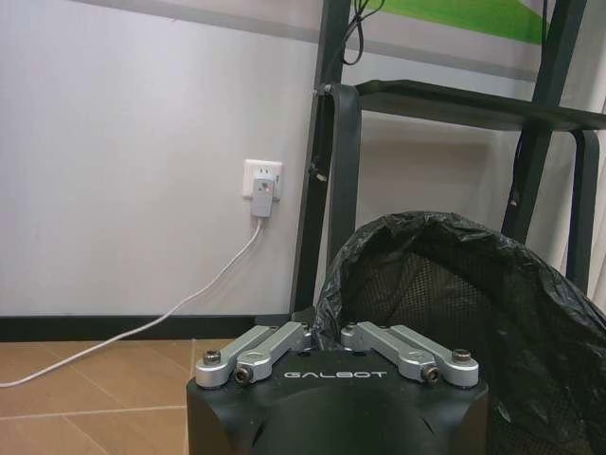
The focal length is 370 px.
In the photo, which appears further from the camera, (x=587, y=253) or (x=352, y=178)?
(x=587, y=253)

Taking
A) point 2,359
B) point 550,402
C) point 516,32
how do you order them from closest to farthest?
point 550,402 → point 2,359 → point 516,32

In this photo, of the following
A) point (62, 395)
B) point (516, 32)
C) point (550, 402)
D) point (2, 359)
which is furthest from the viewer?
point (516, 32)

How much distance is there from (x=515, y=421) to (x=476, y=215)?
0.81 m

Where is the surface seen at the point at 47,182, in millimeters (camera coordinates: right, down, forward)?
(-518, -102, 740)

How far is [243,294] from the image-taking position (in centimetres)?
89.8

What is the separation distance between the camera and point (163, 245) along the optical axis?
82.5 centimetres

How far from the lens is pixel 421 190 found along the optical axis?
3.066 feet

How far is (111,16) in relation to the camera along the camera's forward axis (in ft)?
2.27

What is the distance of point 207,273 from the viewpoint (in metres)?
0.86

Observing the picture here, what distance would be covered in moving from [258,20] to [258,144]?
0.811 ft

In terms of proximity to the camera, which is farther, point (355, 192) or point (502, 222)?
point (502, 222)

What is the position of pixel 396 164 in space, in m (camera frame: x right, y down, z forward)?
(0.218, -0.166, 0.900)

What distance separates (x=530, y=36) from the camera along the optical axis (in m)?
0.90

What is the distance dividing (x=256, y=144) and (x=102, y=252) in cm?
40.6

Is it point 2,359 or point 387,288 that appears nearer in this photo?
point 387,288

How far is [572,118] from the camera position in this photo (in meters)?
0.65

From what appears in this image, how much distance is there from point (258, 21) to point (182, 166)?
1.098 feet

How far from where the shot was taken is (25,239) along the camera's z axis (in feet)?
2.49

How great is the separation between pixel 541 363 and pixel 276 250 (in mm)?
669

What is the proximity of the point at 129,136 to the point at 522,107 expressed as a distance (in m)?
0.73

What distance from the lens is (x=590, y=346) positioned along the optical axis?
24.4 centimetres

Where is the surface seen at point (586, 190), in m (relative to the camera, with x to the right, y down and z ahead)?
(0.556, -0.085, 0.733)
